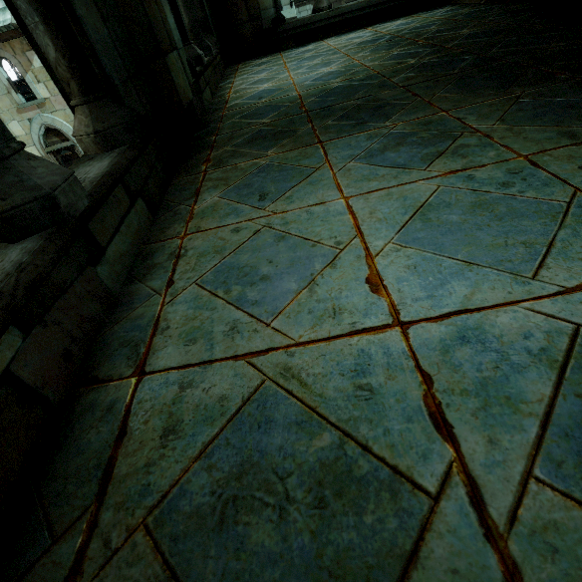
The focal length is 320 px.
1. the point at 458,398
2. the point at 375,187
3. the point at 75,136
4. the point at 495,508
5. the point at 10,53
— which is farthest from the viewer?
the point at 10,53

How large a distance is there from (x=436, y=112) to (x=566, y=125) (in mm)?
782

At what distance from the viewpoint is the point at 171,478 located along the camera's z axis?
2.61ft

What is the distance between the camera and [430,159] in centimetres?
173

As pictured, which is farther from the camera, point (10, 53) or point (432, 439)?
point (10, 53)

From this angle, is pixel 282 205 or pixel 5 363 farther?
pixel 282 205

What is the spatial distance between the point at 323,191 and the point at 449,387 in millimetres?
1224

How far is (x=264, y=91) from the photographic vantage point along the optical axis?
401 cm

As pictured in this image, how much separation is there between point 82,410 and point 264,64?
6.48 metres

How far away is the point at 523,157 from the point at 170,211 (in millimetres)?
1914

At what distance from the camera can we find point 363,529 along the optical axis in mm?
643

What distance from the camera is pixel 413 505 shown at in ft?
2.15

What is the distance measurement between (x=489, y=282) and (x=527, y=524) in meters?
0.67

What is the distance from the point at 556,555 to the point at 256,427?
634 mm

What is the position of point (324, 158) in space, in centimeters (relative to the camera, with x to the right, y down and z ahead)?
(21, -85, 205)

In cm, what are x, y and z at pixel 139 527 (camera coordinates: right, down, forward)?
(-35, 54, 73)

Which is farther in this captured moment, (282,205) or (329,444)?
(282,205)

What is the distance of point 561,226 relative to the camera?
45.3 inches

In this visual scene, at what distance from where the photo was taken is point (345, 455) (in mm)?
749

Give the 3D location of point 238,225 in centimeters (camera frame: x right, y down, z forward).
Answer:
(-27, -34, 166)

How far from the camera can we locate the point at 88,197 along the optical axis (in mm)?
1308

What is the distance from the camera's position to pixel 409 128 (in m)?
2.12

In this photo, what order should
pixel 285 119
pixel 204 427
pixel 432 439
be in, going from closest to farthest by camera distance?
1. pixel 432 439
2. pixel 204 427
3. pixel 285 119
